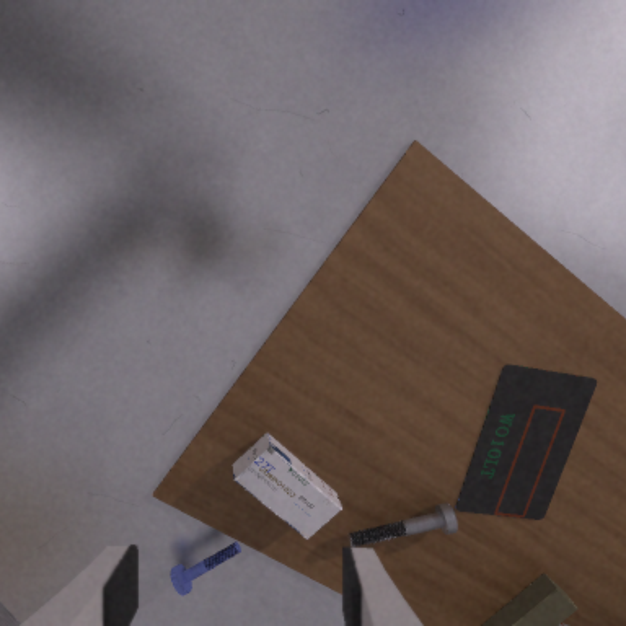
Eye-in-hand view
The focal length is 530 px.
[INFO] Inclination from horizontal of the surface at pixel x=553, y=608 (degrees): 0
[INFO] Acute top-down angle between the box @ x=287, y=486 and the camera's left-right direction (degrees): 47
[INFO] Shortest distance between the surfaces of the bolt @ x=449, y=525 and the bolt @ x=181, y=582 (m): 0.056
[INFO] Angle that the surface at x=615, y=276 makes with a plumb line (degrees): 90
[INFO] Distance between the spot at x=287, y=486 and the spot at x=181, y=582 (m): 0.074
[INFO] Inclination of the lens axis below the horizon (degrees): 70
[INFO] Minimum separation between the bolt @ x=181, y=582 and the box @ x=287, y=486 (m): 0.028
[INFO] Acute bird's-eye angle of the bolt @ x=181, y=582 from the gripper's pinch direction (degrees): 30
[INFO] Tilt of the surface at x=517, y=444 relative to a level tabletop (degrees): 0
